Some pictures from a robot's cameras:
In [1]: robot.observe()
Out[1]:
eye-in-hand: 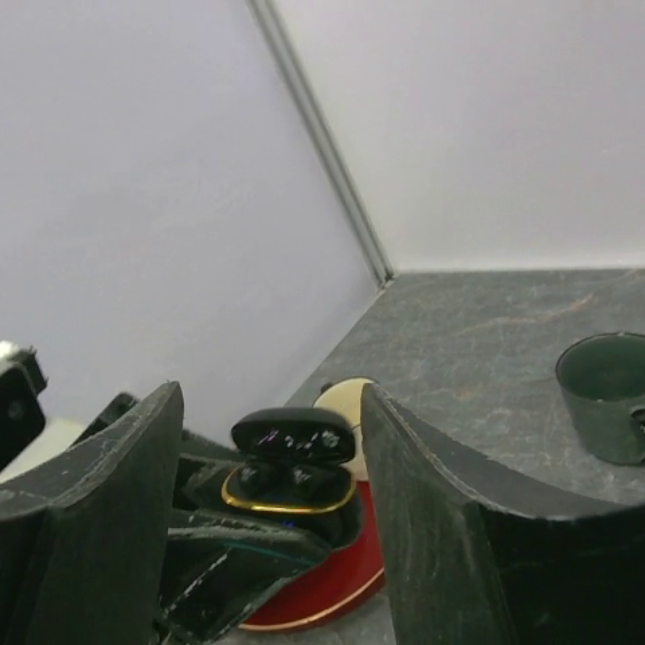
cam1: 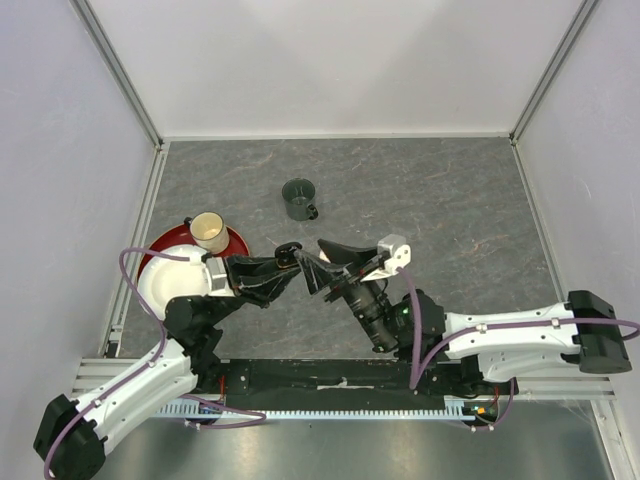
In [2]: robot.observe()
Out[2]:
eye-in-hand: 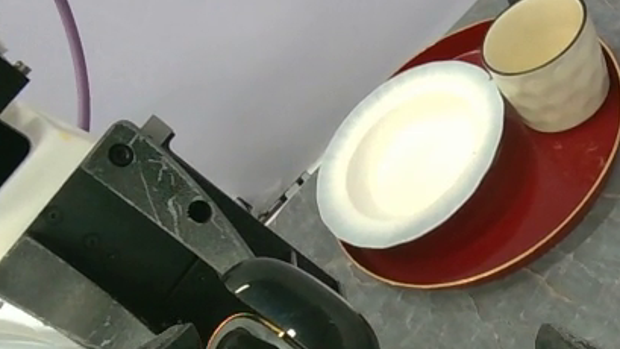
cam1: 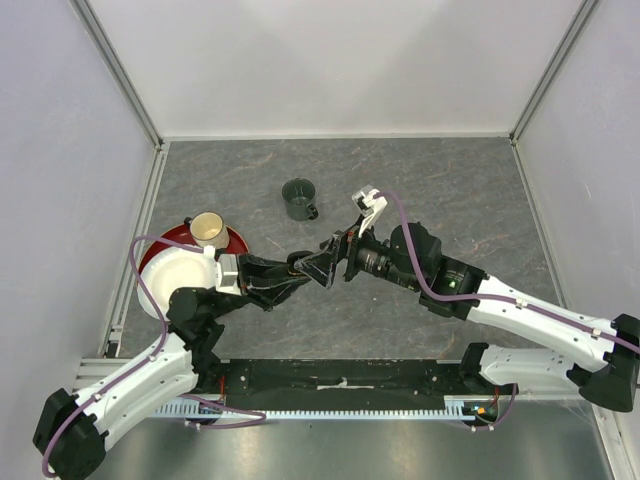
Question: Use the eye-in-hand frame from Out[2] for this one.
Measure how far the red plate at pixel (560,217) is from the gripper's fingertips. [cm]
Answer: 37.0 cm.

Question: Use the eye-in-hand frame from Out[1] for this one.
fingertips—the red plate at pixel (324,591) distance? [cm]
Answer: 42.8 cm.

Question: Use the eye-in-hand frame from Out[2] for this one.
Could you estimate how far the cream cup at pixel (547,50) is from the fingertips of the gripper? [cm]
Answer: 40.9 cm.

